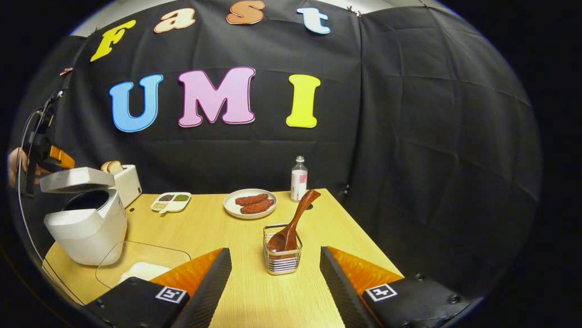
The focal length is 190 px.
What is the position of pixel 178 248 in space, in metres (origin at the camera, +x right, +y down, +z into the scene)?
(-0.314, 0.269, 0.383)

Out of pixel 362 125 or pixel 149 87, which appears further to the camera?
pixel 362 125

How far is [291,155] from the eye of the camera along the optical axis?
93.5 cm

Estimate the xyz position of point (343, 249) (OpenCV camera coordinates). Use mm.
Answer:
(151, 267, 438)

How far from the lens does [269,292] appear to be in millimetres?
289

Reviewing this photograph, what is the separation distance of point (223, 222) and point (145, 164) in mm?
580

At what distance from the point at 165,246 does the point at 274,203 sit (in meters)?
0.438

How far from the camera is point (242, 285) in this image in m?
0.301

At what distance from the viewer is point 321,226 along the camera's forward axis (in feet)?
1.811

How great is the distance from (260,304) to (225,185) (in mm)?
693

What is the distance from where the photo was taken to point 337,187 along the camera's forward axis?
1101 millimetres

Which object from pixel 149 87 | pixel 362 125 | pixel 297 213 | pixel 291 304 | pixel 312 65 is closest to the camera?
pixel 291 304

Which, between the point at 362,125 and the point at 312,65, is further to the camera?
the point at 362,125

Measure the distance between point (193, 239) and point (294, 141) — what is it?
691 millimetres

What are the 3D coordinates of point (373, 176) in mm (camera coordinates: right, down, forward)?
(465, 72, 939)

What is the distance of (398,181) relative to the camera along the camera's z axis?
0.788 m

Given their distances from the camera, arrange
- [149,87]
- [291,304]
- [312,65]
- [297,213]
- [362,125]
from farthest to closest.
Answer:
[362,125], [312,65], [149,87], [297,213], [291,304]

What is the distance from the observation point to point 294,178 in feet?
2.303

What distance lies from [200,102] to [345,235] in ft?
2.775

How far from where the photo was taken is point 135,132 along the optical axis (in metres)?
0.631

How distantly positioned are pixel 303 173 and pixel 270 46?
2.468 feet

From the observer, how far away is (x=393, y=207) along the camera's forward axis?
0.800 metres

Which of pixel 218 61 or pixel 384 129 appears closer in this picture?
pixel 218 61
